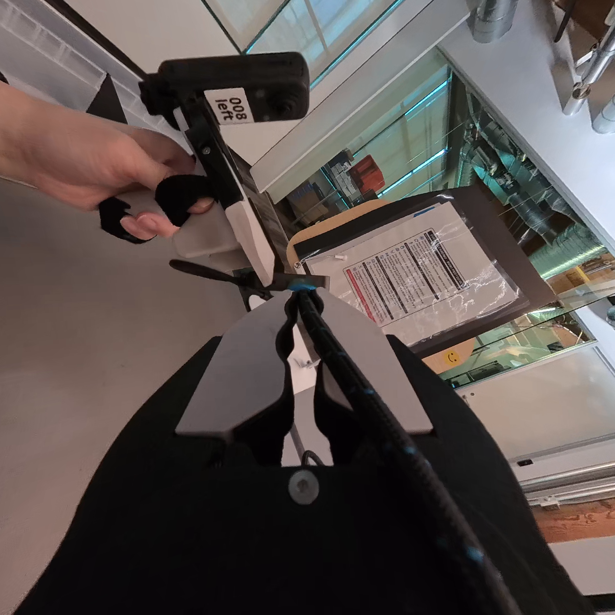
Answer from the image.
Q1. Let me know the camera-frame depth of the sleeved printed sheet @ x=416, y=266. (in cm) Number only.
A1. 46.1

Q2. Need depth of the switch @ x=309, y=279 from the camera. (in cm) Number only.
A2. 18.1

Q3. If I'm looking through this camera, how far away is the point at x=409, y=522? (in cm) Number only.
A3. 4.5

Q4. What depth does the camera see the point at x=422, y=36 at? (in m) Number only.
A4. 2.600

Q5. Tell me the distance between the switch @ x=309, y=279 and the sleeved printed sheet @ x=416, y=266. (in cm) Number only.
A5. 34.4

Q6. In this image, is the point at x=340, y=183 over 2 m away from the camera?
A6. yes

